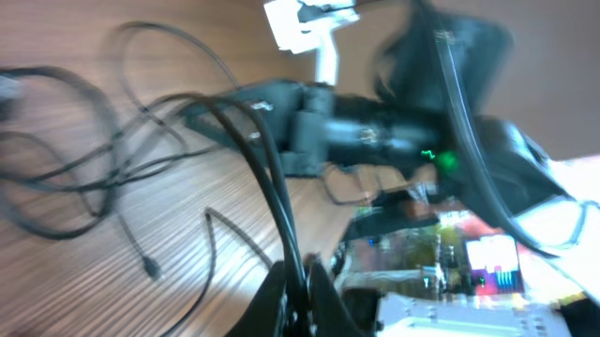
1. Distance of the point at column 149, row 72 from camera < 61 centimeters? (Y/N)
Y
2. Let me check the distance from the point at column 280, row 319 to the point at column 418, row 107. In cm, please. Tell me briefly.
About 20 centimeters, straight-line.
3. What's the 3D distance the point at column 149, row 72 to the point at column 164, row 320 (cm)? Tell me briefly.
Straight line: 28 centimeters.
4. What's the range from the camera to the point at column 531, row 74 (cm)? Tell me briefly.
Somewhere near 66 centimeters.
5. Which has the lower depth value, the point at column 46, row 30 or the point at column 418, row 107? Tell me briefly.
The point at column 418, row 107, by the look of it.
